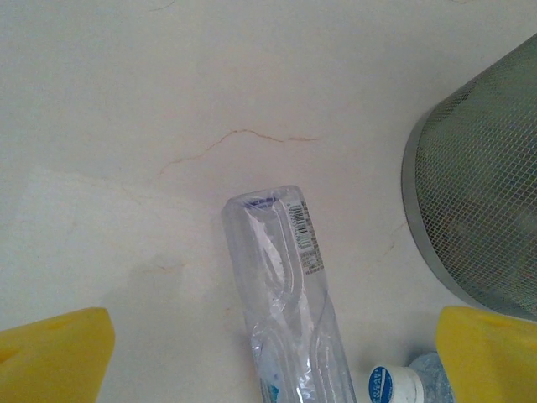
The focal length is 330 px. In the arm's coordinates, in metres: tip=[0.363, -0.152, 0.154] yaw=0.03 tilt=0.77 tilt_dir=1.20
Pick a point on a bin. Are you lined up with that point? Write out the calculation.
Bin: pixel (478, 193)
Going straight down, the gripper lands at: (203, 302)
Gap right in the picture ~ 0.170 m
Gap up in the picture ~ 0.068 m
Picture right, in the arm's axes = (cos(yaw), sin(yaw)) = (cos(0.03), sin(0.03)) = (1.000, 0.030)
Picture up, in the arm's axes = (-sin(yaw), cos(yaw)) = (-0.030, 1.000)
Move = gap right * picture right + gap up * picture up = 0.170 * (1.000, 0.030) + 0.068 * (-0.030, 1.000) = (0.168, 0.073) m
Target = tip + move = (0.363, -0.152) + (0.168, 0.073) = (0.531, -0.079) m
Length of the move = sqrt(0.168**2 + 0.073**2) = 0.183 m
Lined up (within 0.02 m)? 0.183 >= 0.02, so no
